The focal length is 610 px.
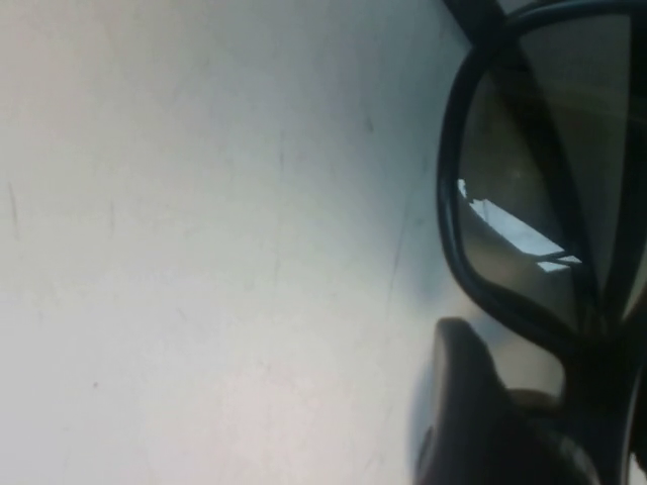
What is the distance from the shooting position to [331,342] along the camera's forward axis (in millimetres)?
147

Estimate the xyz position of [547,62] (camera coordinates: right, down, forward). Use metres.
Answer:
(0.045, -0.039, 0.123)

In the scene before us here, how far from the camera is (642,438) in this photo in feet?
0.385

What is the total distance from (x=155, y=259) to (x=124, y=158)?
2.3 centimetres

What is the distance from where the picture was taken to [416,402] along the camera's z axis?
154mm

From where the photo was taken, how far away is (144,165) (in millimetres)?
131

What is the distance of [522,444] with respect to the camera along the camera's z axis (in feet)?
0.250

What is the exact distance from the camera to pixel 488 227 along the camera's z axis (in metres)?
0.135

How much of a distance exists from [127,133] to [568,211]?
9.4 cm

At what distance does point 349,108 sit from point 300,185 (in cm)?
1.9

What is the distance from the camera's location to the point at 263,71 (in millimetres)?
126

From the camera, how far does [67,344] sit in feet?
0.470

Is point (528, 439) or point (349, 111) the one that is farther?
point (349, 111)

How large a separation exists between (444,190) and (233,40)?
54 mm

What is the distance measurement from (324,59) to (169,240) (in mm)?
52

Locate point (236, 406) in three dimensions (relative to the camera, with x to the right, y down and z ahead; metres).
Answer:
(-0.021, 0.037, 0.152)

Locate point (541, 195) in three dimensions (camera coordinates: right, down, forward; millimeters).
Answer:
(47, -13, 132)

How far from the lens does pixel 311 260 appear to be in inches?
5.52

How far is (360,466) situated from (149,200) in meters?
0.086
